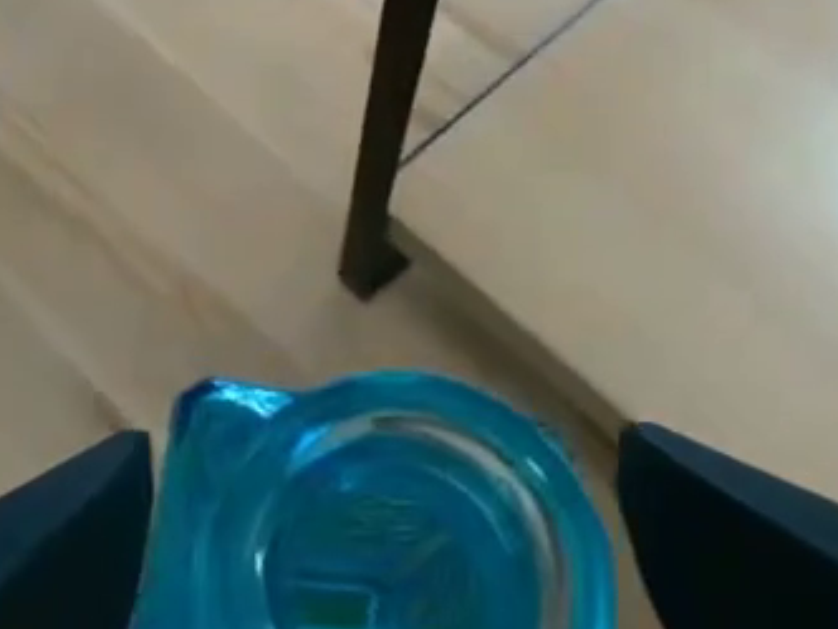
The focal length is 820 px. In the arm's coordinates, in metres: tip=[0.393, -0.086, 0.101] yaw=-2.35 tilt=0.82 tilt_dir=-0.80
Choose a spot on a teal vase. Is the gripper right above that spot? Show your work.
Teal vase: at (377, 562)
Going straight down, the gripper lands at: (390, 461)
Gap right in the picture ≈ -0.003 m
Gap up in the picture ≈ -0.014 m
Picture right, in the arm's axes = (cos(yaw), sin(yaw)) = (cos(-2.35), sin(-2.35)) = (-0.703, -0.711)
Picture up, in the arm's axes = (-sin(yaw), cos(yaw)) = (0.711, -0.703)
Move = gap right × picture right + gap up × picture up = -0.003 × (-0.703, -0.711) + (-0.014) × (0.711, -0.703) = (-0.008, 0.012) m
Goal = tip + move = (0.393, -0.086) + (-0.008, 0.012) = (0.385, -0.074) m
Length of the move = √((-0.008)² + 0.012²) = 0.014 m
Lined up (within 0.02 m)? 0.014 < 0.02, so yes
